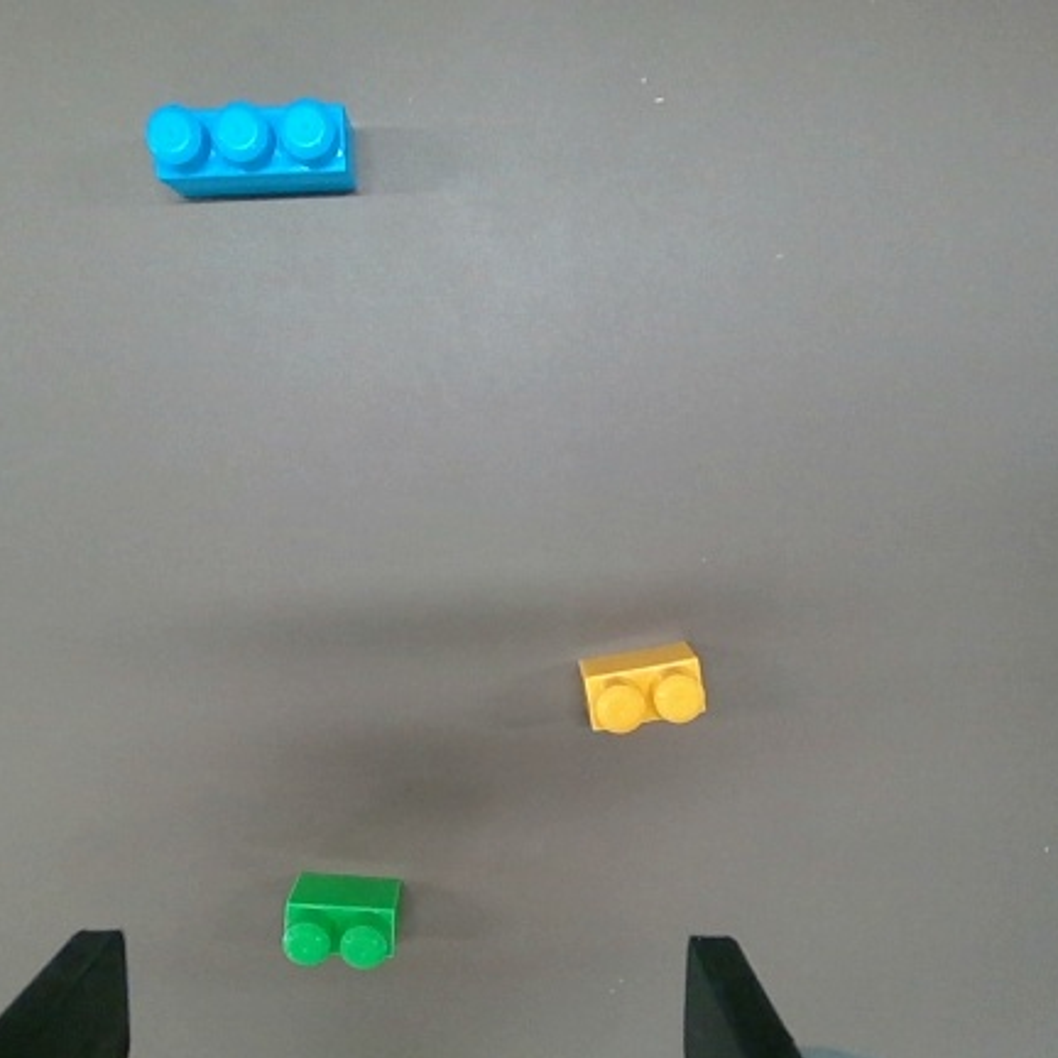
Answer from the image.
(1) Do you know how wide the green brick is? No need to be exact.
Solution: 6cm
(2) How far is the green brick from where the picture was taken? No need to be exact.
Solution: 54cm
